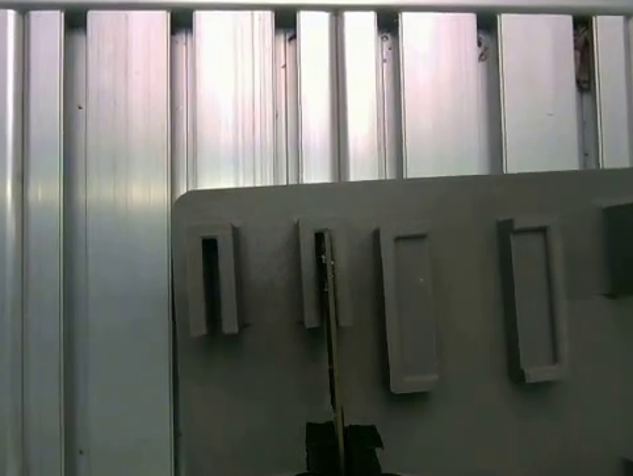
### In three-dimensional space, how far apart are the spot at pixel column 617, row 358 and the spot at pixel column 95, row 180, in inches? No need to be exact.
Estimated: 8 inches.

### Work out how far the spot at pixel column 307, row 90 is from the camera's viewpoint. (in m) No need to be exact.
Somewhere near 0.20 meters.

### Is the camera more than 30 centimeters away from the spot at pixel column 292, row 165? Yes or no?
no

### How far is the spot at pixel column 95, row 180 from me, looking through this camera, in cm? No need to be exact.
19 centimeters, roughly.

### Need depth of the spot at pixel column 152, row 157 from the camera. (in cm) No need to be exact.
Somewhere near 19 centimeters.

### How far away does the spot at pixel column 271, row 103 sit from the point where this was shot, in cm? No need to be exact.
Approximately 20 centimeters.

